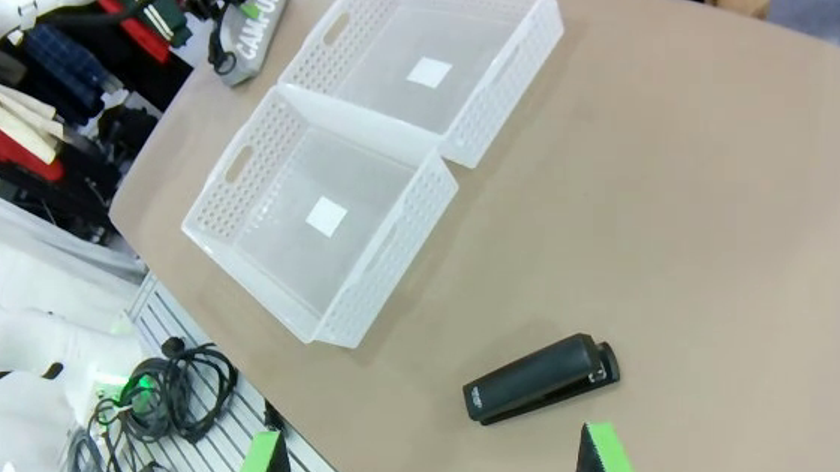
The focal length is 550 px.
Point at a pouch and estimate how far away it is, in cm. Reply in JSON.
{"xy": [258, 33], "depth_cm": 79.7}
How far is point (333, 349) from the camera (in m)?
0.54
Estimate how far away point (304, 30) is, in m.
0.78
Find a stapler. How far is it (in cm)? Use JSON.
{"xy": [542, 376], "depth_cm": 38.3}
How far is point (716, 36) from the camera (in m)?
0.45
